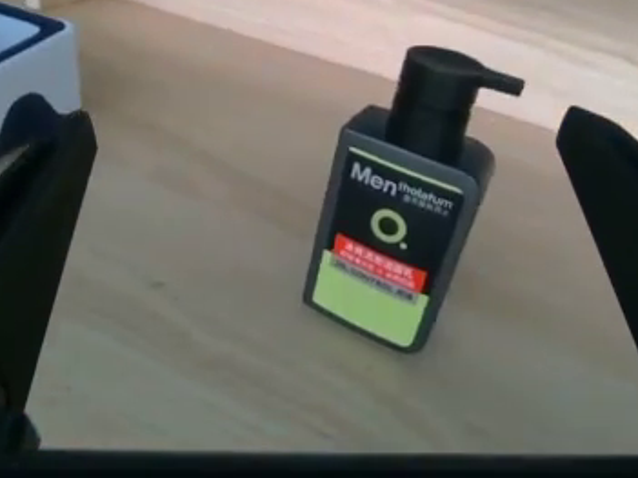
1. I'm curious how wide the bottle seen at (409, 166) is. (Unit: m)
My estimate is 0.063 m.
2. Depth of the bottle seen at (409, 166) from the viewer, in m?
Approximately 0.246 m.
